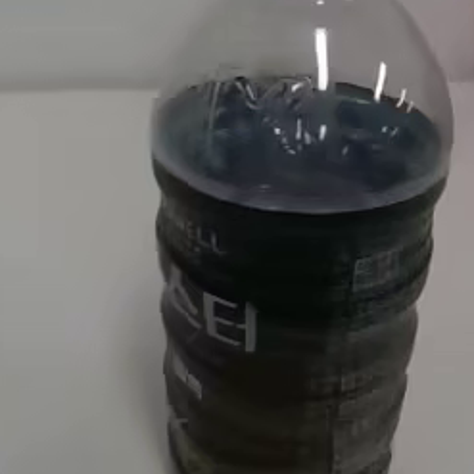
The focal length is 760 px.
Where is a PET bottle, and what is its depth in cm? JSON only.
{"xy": [302, 192], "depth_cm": 14.8}
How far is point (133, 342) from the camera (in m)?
0.287
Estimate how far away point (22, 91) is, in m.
0.483
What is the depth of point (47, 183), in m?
0.390
